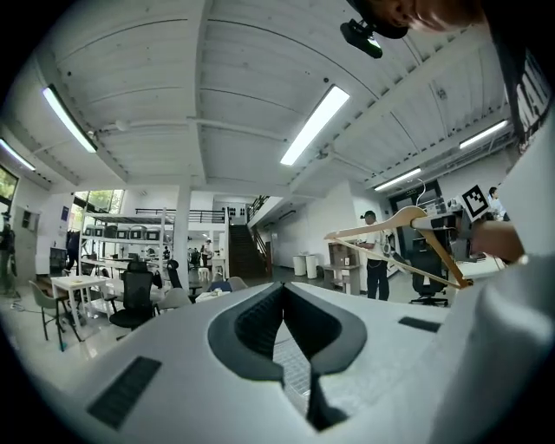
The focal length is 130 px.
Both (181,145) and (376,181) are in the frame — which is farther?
(376,181)

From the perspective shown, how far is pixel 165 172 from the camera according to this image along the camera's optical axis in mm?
2128

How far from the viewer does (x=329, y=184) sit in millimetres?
3342

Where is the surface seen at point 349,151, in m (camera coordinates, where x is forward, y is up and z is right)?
(2.096, 1.253, 1.291)

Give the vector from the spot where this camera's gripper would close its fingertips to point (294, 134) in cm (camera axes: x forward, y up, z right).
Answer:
(163.0, 130.3, 21.7)

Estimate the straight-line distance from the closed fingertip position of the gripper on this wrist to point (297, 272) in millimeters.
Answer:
4470

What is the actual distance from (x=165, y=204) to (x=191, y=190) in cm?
497.1

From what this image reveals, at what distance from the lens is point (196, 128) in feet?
4.024

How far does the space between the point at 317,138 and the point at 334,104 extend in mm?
931

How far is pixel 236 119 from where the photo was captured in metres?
1.395

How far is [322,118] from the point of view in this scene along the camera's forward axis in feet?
3.532

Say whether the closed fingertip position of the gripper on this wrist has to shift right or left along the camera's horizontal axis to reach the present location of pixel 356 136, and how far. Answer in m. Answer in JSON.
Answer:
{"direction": "right", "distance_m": 1.084}

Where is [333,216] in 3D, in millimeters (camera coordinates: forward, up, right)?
(3472, 71, 1505)

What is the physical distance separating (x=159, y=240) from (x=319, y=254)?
3953 mm

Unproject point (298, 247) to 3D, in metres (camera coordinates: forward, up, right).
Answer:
(4.922, -1.105, 0.751)

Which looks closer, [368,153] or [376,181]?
[368,153]

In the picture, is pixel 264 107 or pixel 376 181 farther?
pixel 376 181

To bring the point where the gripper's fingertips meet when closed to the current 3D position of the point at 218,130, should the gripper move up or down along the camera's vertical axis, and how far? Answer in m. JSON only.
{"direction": "up", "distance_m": 1.285}

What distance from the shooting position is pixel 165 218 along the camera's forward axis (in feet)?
5.804

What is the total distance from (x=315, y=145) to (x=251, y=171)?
53.40 inches

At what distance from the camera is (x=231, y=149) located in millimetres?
1935

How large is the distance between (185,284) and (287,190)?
10.202 ft

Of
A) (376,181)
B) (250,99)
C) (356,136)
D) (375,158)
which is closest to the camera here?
(250,99)

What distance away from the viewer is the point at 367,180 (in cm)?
319.3

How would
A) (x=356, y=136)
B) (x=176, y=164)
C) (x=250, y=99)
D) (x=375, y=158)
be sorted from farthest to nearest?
(x=375, y=158) → (x=176, y=164) → (x=356, y=136) → (x=250, y=99)

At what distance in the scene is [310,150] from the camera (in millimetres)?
2086

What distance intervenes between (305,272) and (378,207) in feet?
10.223
